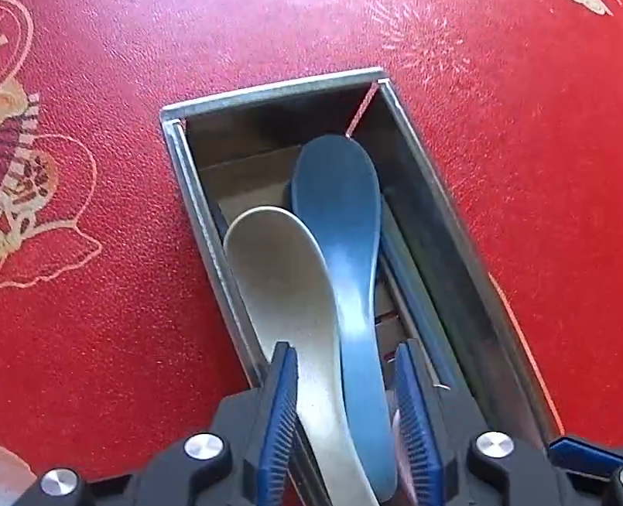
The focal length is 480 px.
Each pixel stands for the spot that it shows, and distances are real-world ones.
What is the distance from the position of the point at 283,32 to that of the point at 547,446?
23.8 cm

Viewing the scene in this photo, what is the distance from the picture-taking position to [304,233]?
0.167 m

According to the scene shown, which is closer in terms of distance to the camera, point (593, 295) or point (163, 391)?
point (163, 391)

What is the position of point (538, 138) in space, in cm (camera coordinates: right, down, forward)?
(13.8, -7.0, 26.3)

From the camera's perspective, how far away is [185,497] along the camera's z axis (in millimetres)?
68

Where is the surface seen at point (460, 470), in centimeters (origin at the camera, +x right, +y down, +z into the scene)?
(2.7, 4.0, 7.8)

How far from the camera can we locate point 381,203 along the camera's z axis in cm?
20.9

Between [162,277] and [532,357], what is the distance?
17.6 cm

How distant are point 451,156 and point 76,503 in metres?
0.228

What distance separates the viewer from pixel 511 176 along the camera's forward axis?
247mm

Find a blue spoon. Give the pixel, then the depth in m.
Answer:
(345, 224), 0.193 m

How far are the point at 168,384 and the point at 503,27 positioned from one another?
1.016 ft

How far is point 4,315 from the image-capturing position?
16.3 cm

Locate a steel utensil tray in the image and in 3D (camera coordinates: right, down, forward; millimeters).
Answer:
(189, 176), at (-41, -26, 157)

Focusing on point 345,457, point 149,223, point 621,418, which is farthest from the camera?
point 621,418

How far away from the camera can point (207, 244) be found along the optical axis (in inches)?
5.96

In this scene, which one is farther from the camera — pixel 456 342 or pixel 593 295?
pixel 593 295

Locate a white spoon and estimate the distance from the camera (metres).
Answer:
(280, 277), 0.168 metres

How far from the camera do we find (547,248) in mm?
237

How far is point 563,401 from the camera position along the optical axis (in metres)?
0.209
